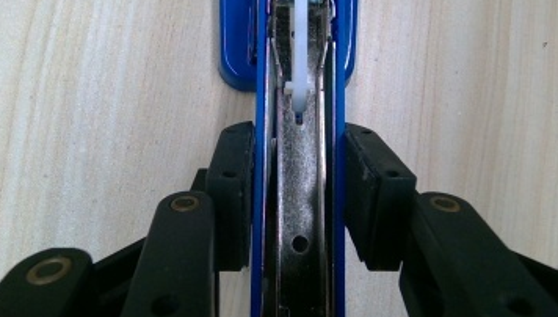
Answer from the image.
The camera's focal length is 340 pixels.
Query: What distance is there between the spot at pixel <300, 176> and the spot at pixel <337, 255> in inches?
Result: 0.8
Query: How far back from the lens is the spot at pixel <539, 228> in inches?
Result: 5.4
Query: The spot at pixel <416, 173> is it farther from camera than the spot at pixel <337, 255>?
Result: yep
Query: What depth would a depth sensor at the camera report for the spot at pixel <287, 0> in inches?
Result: 3.5
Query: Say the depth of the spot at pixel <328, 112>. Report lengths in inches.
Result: 3.5
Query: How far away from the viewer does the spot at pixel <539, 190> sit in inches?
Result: 5.4
